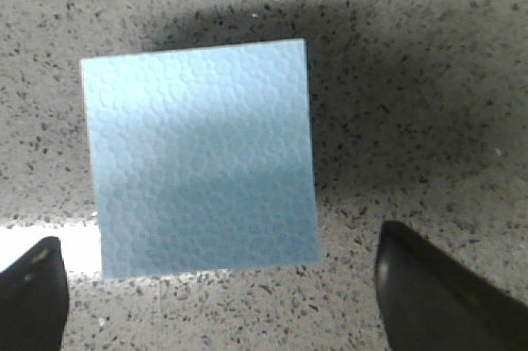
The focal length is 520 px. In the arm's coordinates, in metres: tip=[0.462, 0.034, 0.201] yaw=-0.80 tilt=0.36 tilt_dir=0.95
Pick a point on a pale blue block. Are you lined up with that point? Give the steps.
Pale blue block: pixel (201, 160)
Where the gripper would land: (236, 243)
Offset right in the picture ≈ -0.009 m
Offset up in the picture ≈ 0.023 m
Picture right, in the arm's axes = (cos(yaw), sin(yaw)) = (cos(-0.80), sin(-0.80)) = (0.697, -0.717)
Picture up, in the arm's axes = (-sin(yaw), cos(yaw)) = (0.717, 0.697)
Move = offset right × picture right + offset up × picture up = -0.009 × (0.697, -0.717) + 0.023 × (0.717, 0.697) = (0.010, 0.022) m
Target = tip + move = (0.462, 0.034) + (0.010, 0.022) = (0.472, 0.056) m
Length of the move = √(0.010² + 0.022²) = 0.024 m
Lined up (within 0.02 m)? 0.024 ≥ 0.02, so no
